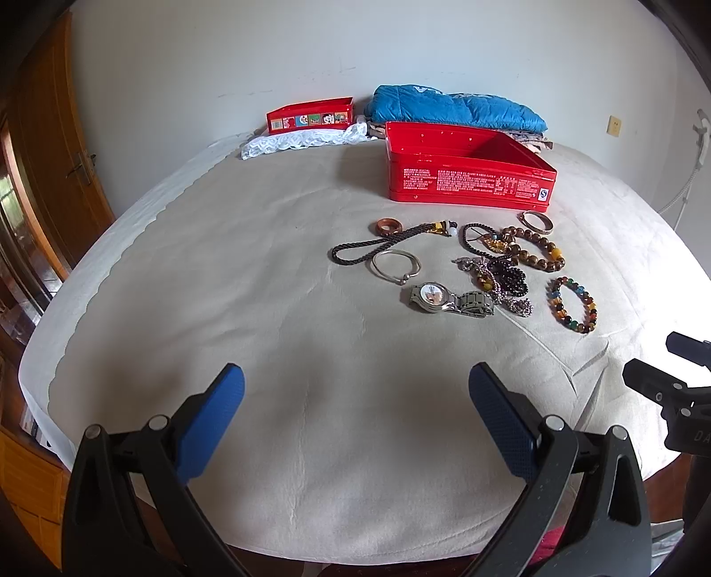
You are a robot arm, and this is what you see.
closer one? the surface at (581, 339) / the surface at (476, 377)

The surface at (476, 377).

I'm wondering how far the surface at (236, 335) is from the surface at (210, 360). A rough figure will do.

Approximately 3 cm.

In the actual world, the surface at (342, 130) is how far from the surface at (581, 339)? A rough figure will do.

Approximately 64 cm.

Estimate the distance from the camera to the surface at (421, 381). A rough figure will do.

Approximately 17 cm.

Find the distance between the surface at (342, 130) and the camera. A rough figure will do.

Approximately 58 cm.

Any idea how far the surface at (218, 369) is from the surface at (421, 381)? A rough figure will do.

Approximately 15 cm.

